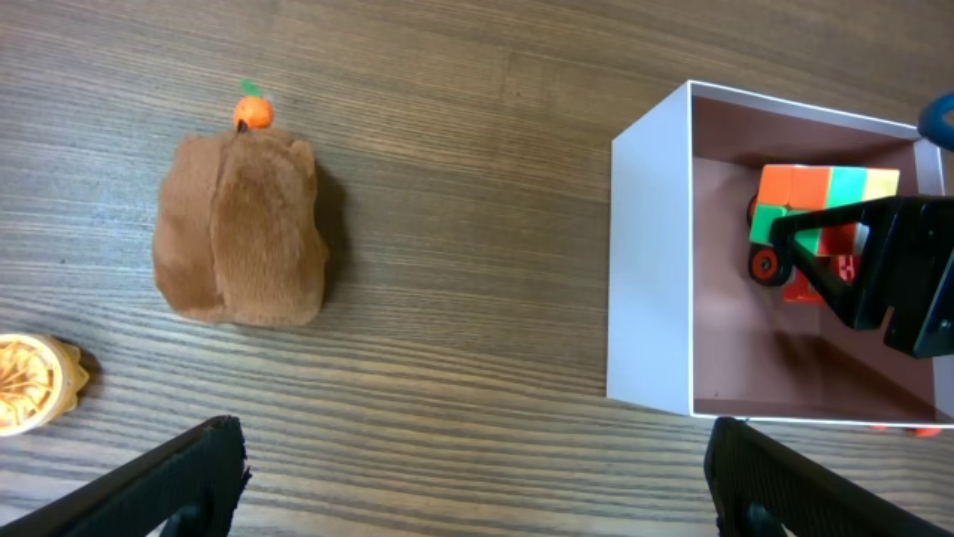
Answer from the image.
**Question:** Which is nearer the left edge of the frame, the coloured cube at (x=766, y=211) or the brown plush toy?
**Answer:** the brown plush toy

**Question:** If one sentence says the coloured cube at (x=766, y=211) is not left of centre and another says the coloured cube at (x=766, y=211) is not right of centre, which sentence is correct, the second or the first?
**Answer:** the first

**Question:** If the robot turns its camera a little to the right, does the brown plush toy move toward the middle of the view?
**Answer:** no

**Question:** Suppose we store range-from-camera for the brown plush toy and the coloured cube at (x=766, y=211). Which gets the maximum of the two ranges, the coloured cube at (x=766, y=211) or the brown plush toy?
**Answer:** the coloured cube

